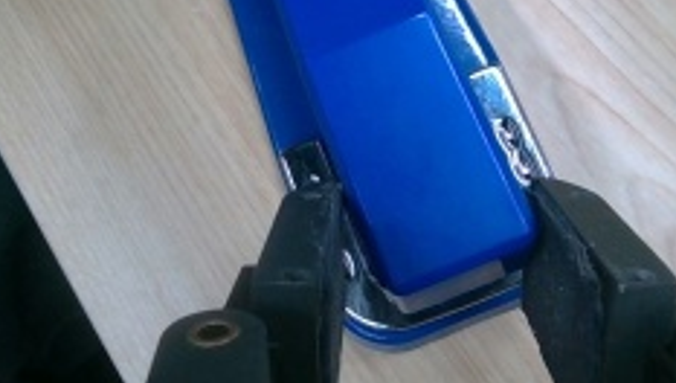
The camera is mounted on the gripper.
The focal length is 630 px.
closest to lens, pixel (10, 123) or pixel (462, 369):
pixel (462, 369)
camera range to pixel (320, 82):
10.7 centimeters
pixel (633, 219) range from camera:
14.1 centimeters
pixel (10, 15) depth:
18.1 centimeters
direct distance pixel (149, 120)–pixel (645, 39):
12.6 centimeters
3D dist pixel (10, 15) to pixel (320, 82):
11.8 centimeters
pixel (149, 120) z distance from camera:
16.7 centimeters
